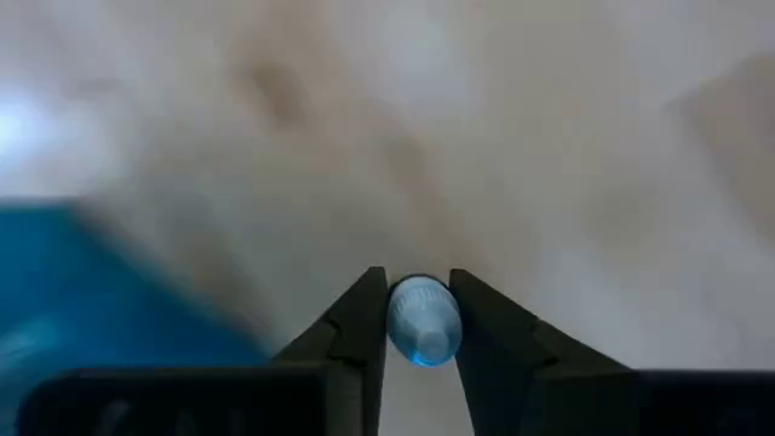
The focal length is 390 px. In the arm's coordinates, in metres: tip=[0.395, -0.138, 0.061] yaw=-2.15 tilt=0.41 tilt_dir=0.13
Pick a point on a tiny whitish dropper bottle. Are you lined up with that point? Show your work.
Tiny whitish dropper bottle: pixel (424, 320)
Going straight down, the gripper lands at: (426, 290)
Error right in the picture ≈ 0.004 m
Error up in the picture ≈ -0.001 m
Picture right, in the arm's axes = (cos(yaw), sin(yaw)) = (cos(-2.15), sin(-2.15)) = (-0.547, -0.837)
Picture up, in the arm's axes = (-sin(yaw), cos(yaw)) = (0.837, -0.547)
Move = error right × picture right + error up × picture up = 0.004 × (-0.547, -0.837) + (-0.001) × (0.837, -0.547) = (-0.003, -0.003) m
New position = tip + move = (0.395, -0.138) + (-0.003, -0.003) = (0.392, -0.141) m
Length of the move = √((-0.003)² + (-0.003)²) = 0.004 m
Lined up (within 0.02 m)? 0.004 < 0.02, so yes
